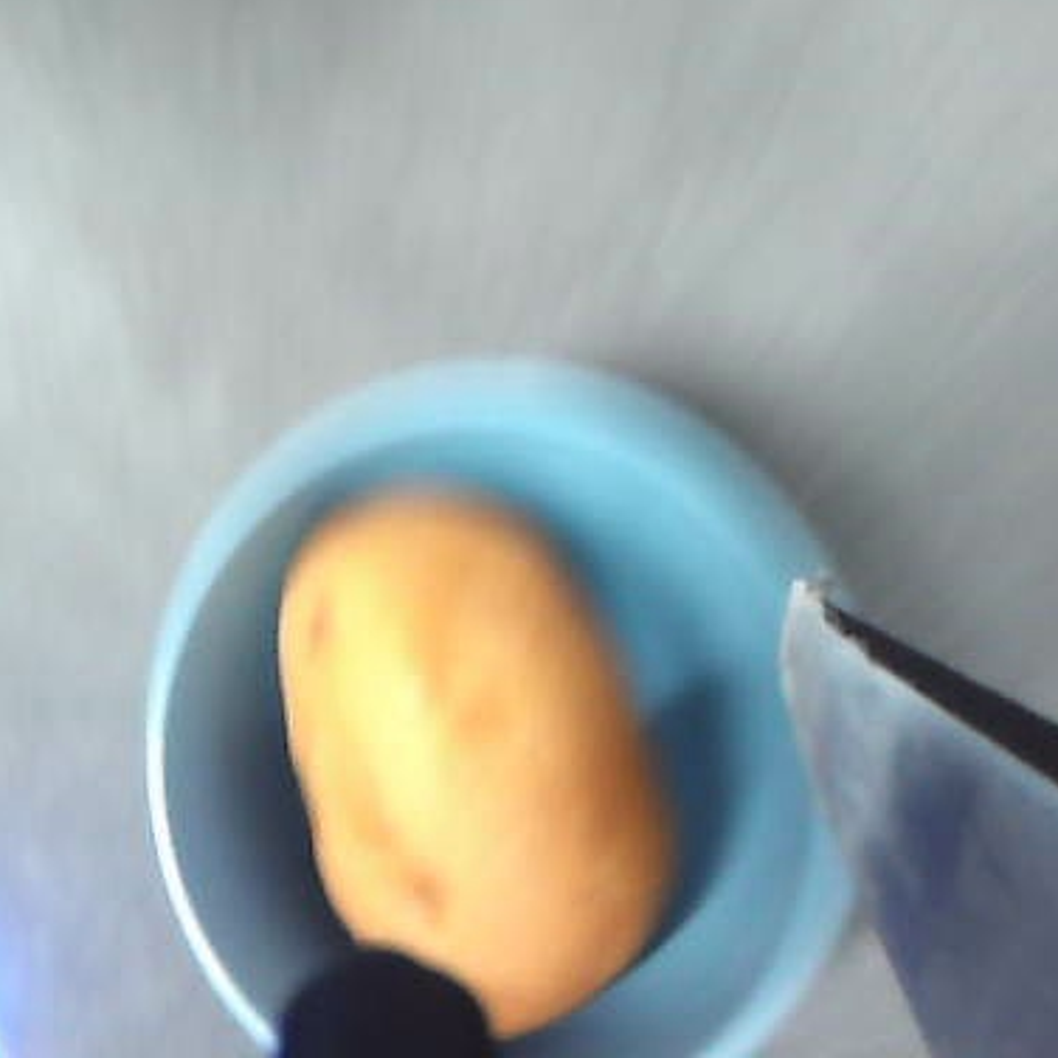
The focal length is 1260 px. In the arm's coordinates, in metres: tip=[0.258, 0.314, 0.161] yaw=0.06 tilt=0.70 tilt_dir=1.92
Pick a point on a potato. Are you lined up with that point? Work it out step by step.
Potato: at (471, 763)
Where the gripper would land if lowered straight down: (481, 675)
Offset right in the picture ~ -0.002 m
Offset up in the picture ~ -0.014 m
Picture right, in the arm's axes = (cos(yaw), sin(yaw)) = (cos(0.06), sin(0.06)) = (0.998, 0.060)
Picture up, in the arm's axes = (-sin(yaw), cos(yaw)) = (-0.060, 0.998)
Move = offset right * picture right + offset up * picture up = -0.002 * (0.998, 0.060) + (-0.014) * (-0.060, 0.998) = (-0.001, -0.014) m
New position = tip + move = (0.258, 0.314) + (-0.001, -0.014) = (0.257, 0.300) m
Distance to move = sqrt((-0.001)**2 + (-0.014)**2) = 0.014 m
Lined up (within 0.02 m)? 0.014 < 0.02, so yes
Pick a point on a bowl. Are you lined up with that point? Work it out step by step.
Bowl: at (223, 637)
Where the gripper would land if lowered straight down: (481, 675)
Offset right in the picture ~ -0.050 m
Offset up in the picture ~ 0.008 m
Picture right, in the arm's axes = (cos(yaw), sin(yaw)) = (cos(0.06), sin(0.06)) = (0.998, 0.060)
Picture up, in the arm's axes = (-sin(yaw), cos(yaw)) = (-0.060, 0.998)
Move = offset right * picture right + offset up * picture up = -0.050 * (0.998, 0.060) + 0.008 * (-0.060, 0.998) = (-0.050, 0.005) m
New position = tip + move = (0.258, 0.314) + (-0.050, 0.005) = (0.208, 0.319) m
Distance to move = sqrt((-0.050)**2 + 0.005**2) = 0.050 m
Lined up (within 0.02 m)? 0.050 >= 0.02, so no
